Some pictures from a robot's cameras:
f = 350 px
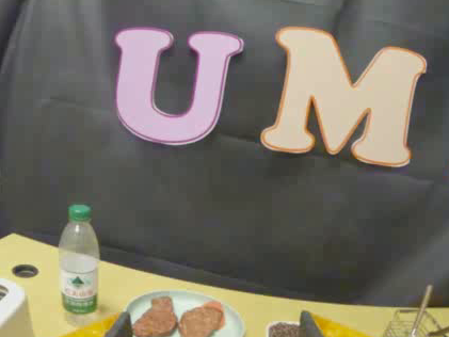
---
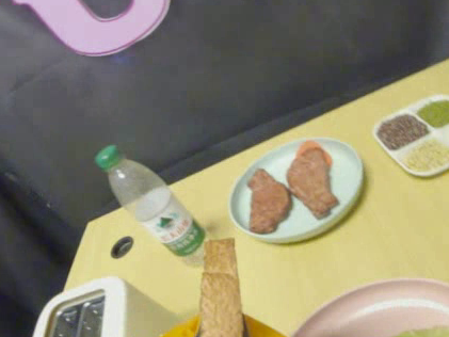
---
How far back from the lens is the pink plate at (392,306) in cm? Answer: That's 28.1 cm.
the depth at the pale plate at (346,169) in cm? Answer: 48.3 cm.
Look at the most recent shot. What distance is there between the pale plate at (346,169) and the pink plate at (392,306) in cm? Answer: Roughly 25.0 cm in a straight line.
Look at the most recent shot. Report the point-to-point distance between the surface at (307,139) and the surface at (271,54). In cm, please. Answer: Roughly 26.4 cm in a straight line.
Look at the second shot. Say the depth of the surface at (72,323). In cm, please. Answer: It's roughly 26.3 cm from the lens.
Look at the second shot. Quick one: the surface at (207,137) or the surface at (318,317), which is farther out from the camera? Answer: The surface at (207,137) is the more distant one.
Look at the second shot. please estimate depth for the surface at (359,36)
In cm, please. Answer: The camera is 66.5 cm from the surface at (359,36).
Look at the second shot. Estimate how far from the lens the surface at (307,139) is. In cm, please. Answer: Close to 56.0 cm.
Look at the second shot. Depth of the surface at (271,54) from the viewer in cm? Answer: About 69.9 cm.
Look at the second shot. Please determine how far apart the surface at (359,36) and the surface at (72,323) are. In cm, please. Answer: They're about 75.9 cm apart.
